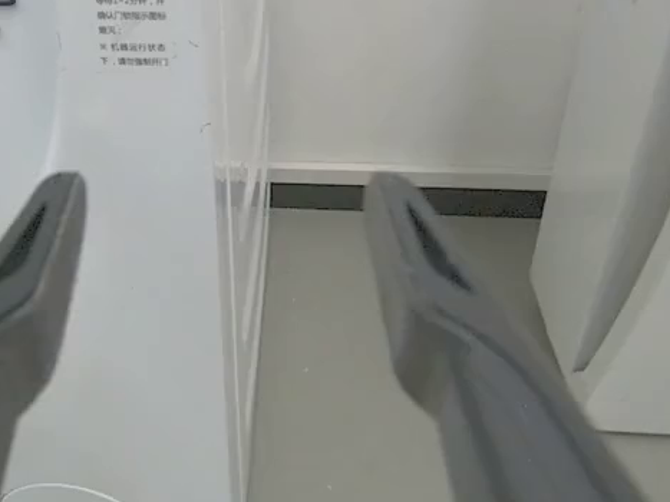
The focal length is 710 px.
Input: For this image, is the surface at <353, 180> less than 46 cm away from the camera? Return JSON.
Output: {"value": false}
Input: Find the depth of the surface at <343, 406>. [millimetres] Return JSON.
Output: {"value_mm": 731}
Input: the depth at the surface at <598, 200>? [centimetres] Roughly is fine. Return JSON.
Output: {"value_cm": 64}
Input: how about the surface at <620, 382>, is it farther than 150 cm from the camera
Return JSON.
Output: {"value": false}
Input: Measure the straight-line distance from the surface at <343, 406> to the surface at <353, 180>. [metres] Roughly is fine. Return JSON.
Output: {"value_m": 0.32}
